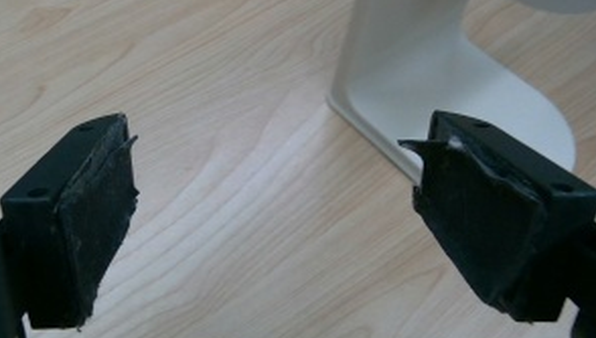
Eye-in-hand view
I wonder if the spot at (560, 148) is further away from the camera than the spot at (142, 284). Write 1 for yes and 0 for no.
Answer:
1
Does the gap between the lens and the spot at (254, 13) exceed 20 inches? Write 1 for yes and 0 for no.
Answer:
0
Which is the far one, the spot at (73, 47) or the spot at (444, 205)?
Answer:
The spot at (73, 47)
